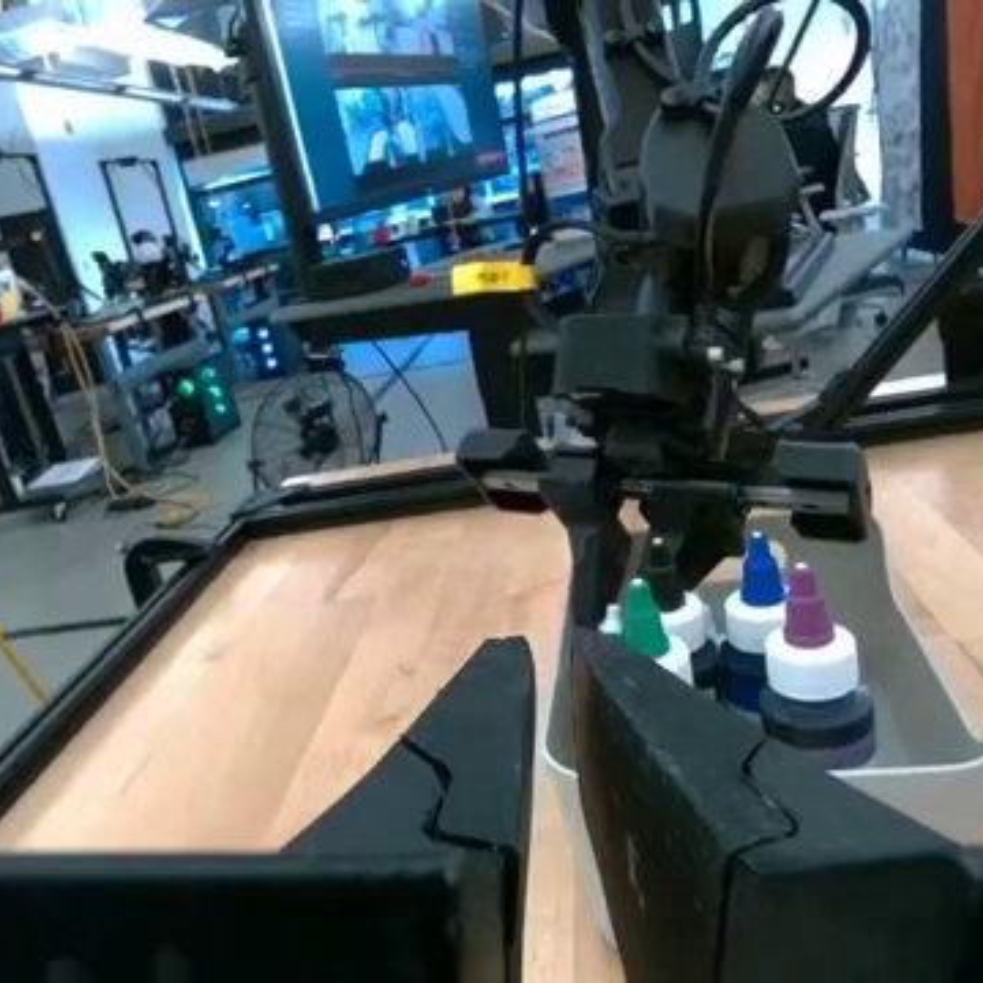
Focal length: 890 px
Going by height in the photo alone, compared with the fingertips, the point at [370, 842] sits lower.
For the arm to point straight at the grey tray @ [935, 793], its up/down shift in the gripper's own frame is 10.7 cm down.
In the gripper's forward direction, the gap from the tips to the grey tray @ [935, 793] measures 10.9 cm.
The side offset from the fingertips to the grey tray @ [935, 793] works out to 12.4 cm right.
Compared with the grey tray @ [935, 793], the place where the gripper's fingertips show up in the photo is higher.
